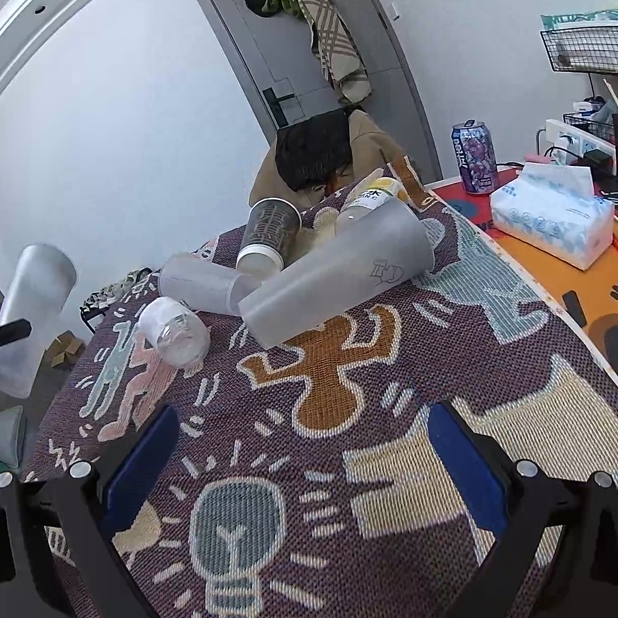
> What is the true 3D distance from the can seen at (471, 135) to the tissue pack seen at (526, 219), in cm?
Looks like 18.5 centimeters.
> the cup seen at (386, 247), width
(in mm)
The cup seen at (386, 247): about 66 millimeters.
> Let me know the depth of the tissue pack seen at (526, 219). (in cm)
Approximately 26.9 centimeters.
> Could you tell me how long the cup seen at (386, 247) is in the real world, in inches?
Roughly 7.5 inches.
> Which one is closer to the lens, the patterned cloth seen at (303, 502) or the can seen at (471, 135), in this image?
The patterned cloth is the nearer one.
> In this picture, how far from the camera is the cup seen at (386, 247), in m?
Maybe 0.279 meters.
